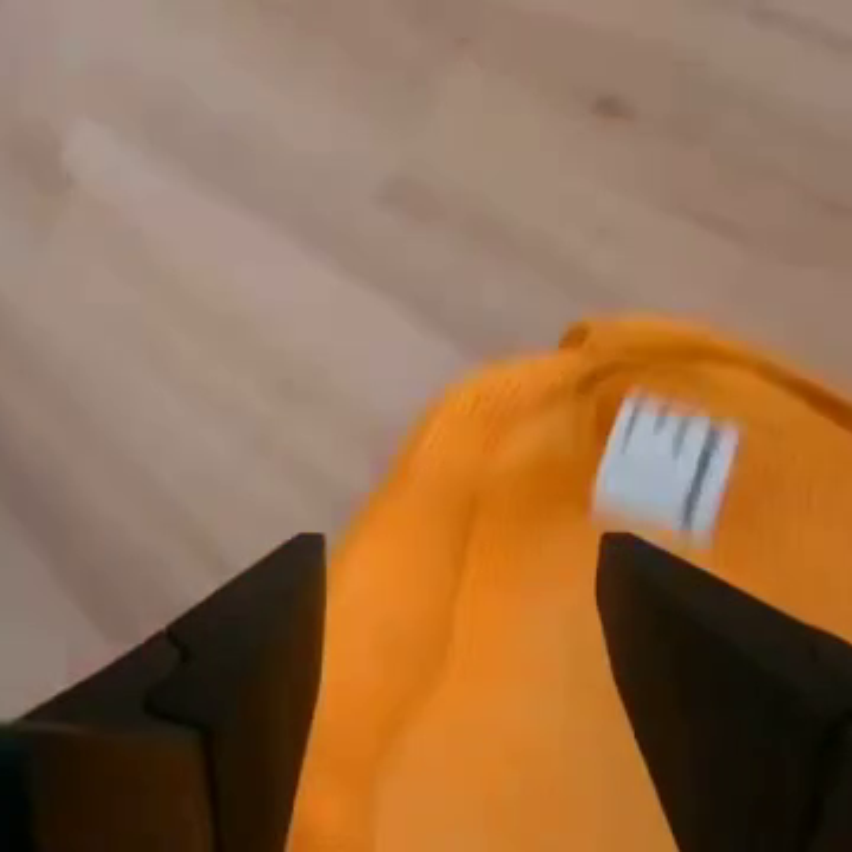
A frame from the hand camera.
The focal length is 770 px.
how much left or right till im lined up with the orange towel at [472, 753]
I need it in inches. right: 0.3 inches
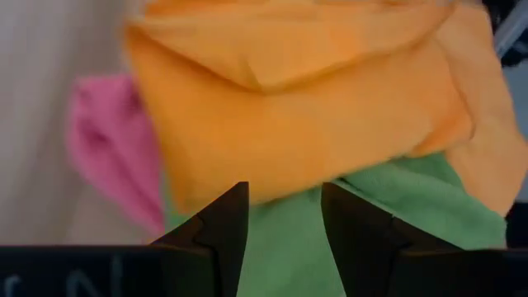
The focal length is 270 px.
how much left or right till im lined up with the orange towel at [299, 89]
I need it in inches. right: 0.5 inches
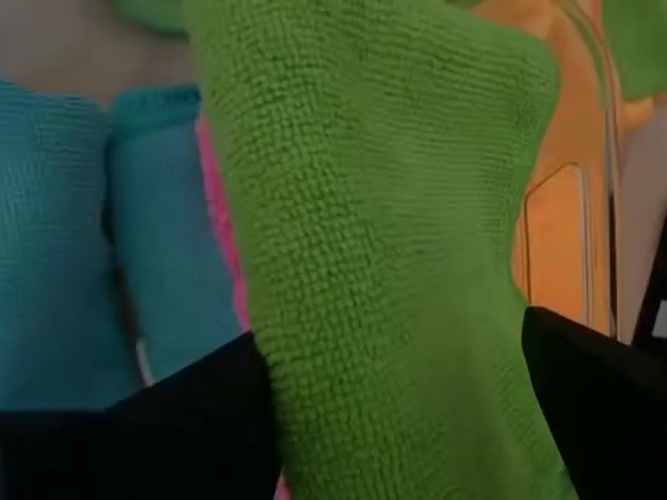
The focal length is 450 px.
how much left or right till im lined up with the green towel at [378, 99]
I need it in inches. left: 0.4 inches
